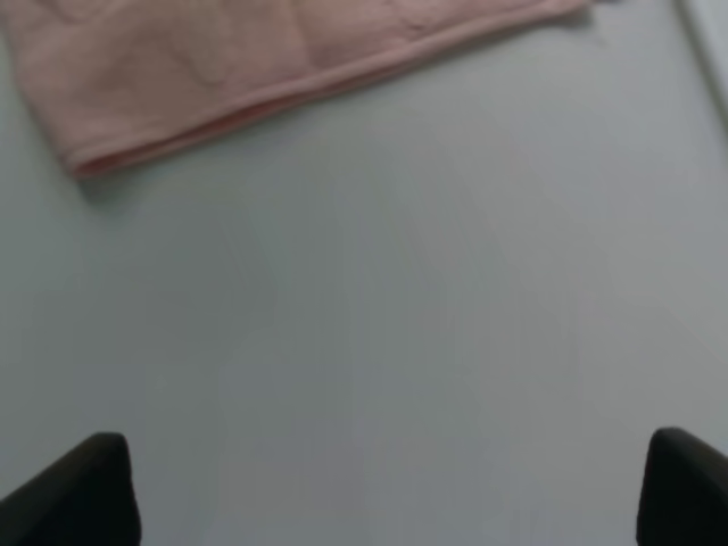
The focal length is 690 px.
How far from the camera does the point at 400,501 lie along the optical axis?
28.2 cm

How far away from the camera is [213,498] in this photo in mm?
284

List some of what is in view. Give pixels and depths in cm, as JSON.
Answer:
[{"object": "pink towel", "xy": [284, 57], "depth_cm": 27.3}]

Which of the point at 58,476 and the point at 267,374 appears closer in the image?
the point at 58,476

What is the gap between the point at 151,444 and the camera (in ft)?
0.932

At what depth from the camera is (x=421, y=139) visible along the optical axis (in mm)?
278

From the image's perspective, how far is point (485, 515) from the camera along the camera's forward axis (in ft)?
0.925

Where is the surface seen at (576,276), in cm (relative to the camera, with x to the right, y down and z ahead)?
(8.4, 0.1, 27.8)

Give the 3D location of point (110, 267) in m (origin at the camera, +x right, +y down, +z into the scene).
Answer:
(-0.103, -0.003, 0.280)

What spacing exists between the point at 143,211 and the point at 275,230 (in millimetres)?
53

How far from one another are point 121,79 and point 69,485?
0.701 ft

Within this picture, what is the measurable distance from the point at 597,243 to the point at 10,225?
0.770ft

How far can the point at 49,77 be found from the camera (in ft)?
0.888

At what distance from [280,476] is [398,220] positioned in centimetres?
11.5

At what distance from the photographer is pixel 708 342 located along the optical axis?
0.923 feet

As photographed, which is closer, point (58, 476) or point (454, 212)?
point (58, 476)

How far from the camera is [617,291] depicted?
27.9 cm

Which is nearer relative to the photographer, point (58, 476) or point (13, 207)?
point (58, 476)
